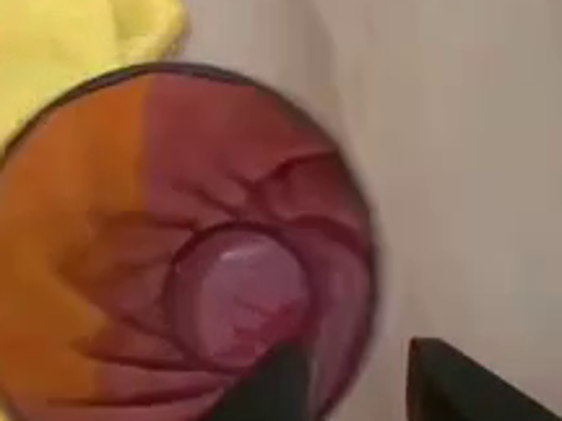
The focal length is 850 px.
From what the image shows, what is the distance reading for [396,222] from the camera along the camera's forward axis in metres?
0.334

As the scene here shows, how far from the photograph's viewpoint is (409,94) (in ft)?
1.121

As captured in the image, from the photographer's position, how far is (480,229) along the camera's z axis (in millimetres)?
331

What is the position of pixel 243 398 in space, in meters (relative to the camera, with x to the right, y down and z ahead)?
(-0.004, 0.019, 0.085)

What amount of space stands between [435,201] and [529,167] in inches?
1.57

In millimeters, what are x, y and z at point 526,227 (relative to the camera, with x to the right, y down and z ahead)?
(97, 7, 331)

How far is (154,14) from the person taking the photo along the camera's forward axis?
33.6 centimetres

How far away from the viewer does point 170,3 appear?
33.9 cm

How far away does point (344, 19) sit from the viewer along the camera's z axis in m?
0.348

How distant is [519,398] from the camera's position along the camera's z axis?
0.085m

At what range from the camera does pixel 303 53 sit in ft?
1.137

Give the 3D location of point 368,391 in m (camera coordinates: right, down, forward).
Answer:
(0.034, 0.070, 0.323)

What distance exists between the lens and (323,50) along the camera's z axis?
346mm
